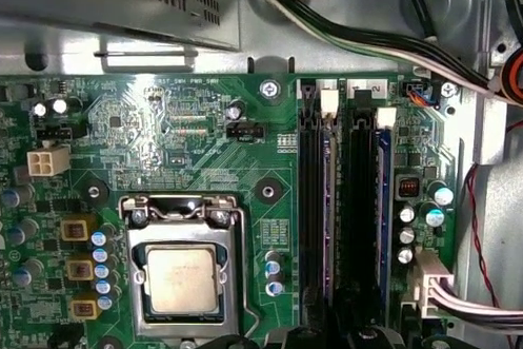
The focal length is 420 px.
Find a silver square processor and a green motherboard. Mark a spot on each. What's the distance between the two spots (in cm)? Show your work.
Silver square processor: at (181, 284), depth ≈ 18.1 cm
Green motherboard: at (80, 157), depth ≈ 17.7 cm
Gap in the image plane ≈ 7.0 cm
Depth gap = 18.1 − 17.7 = 0.4 cm
Distance = √(gap in the image plane² + depth gap²) = √(7.0² + 0.4²) = 7.0 cm
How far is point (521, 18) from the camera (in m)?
0.110
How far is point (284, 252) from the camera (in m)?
0.184
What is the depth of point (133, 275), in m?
0.179
